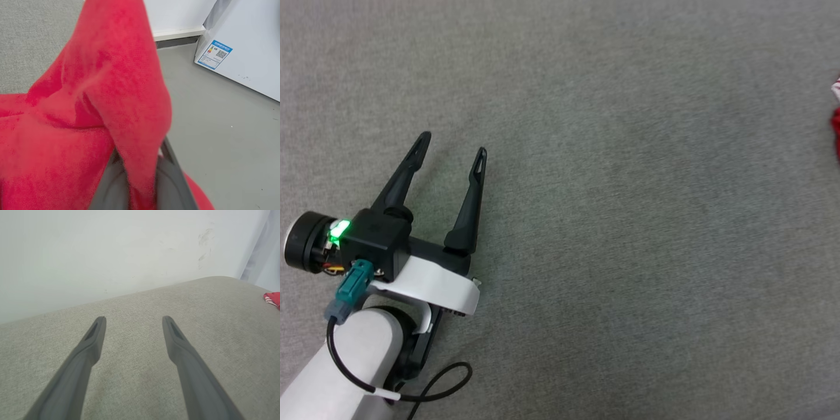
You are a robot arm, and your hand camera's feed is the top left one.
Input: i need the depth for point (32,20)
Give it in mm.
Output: ~288 mm
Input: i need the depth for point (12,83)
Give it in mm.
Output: ~225 mm
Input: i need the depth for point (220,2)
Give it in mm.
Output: ~671 mm
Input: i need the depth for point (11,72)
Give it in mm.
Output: ~233 mm
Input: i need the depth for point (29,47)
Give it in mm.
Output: ~260 mm
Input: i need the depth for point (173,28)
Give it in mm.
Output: ~733 mm
